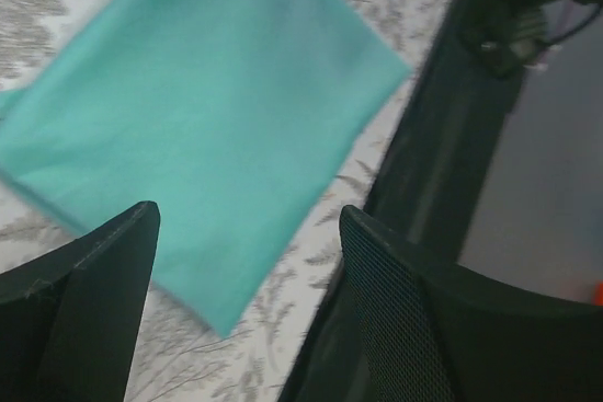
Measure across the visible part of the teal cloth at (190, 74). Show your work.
Actual size ≈ 18.4 cm
Edges: (101, 13), (333, 173)
Size in the image = sqrt((333 - 101)^2 + (173 - 13)^2) = 282 px
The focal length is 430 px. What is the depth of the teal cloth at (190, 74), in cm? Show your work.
Distance from the camera = focal length * actual size / size in the image = 430 * 18.4 / 282 = 28.1 cm
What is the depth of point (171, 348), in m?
0.279
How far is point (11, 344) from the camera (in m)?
0.061
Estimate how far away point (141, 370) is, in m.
0.270
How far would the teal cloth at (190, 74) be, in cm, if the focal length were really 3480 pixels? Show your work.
Distance from the camera = focal length * actual size / size in the image = 3480 * 18.4 / 282 = 227.1 cm
